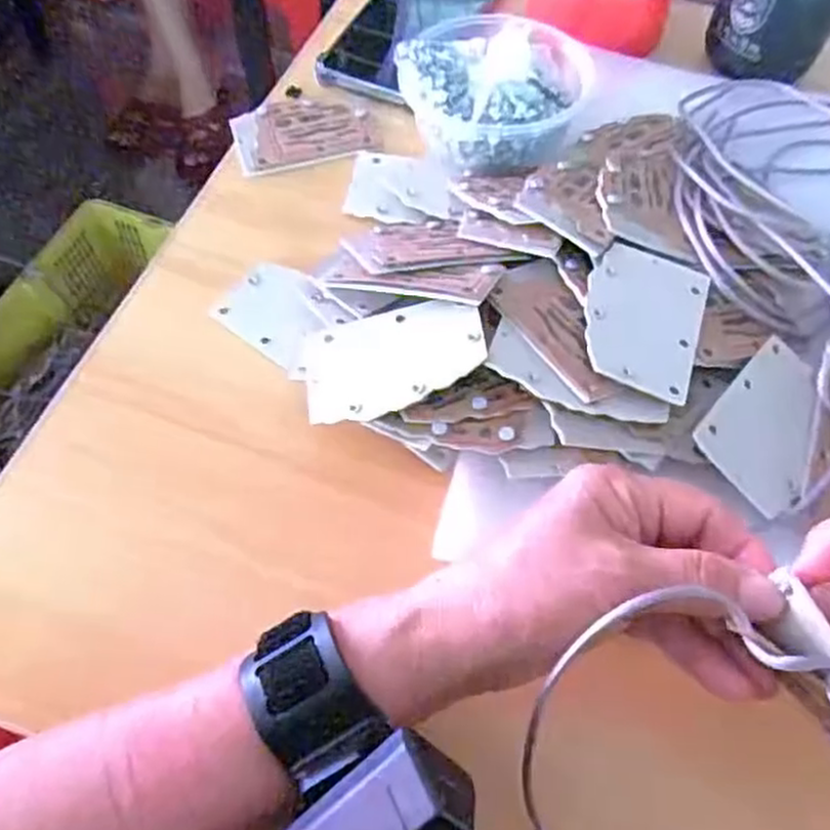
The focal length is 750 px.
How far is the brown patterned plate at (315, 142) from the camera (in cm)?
47.0
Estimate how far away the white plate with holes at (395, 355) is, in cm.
34.7
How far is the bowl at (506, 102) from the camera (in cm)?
43.9
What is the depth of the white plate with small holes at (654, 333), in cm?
35.2
